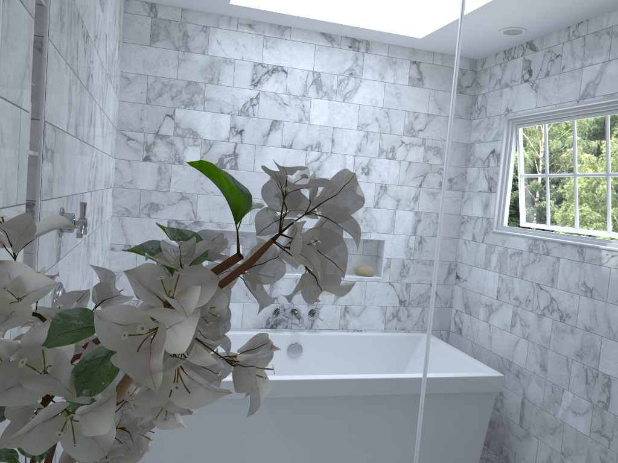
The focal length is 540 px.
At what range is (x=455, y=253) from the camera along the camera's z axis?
5.11 metres

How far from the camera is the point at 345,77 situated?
5727 mm

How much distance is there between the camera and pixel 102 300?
20.8 inches

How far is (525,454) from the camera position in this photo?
364cm

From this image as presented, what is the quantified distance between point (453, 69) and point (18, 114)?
13.8 feet

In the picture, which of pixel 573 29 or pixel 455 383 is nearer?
pixel 455 383

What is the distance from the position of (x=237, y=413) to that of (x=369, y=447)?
97 centimetres

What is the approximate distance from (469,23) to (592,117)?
59.9 inches

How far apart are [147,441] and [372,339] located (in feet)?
14.1

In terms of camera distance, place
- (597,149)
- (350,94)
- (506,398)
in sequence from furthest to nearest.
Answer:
(350,94) > (597,149) > (506,398)

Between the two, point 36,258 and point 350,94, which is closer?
point 36,258

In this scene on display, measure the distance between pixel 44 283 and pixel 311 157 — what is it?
5185 mm

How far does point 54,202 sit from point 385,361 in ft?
9.68

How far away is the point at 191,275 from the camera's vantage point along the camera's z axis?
1.20 ft

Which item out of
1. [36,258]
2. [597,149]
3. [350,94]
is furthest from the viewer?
[350,94]

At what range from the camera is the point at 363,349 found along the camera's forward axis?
467cm

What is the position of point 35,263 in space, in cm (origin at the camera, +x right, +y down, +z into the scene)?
(-189, 22, 369)

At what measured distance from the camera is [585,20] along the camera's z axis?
195 inches

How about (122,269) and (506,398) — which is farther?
(122,269)

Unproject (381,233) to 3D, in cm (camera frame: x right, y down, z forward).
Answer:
(71, 2, 520)

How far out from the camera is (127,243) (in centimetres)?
518

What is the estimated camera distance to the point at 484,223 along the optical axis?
197 inches

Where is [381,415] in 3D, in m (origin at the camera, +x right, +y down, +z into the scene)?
(0.51, 1.30, 3.78)
